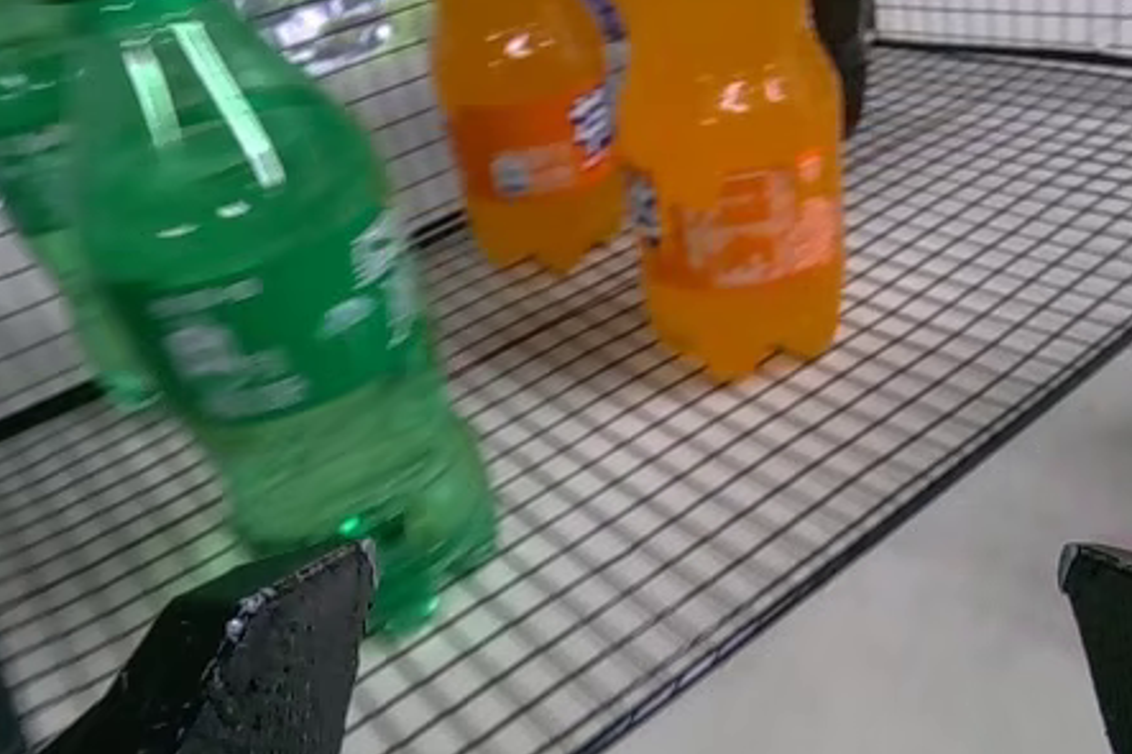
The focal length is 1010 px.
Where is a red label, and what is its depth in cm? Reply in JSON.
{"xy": [532, 149], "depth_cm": 33.9}
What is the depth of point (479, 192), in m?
0.355
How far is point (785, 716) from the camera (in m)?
0.209
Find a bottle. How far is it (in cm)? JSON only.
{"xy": [241, 231], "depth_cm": 17.6}
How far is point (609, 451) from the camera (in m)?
0.293
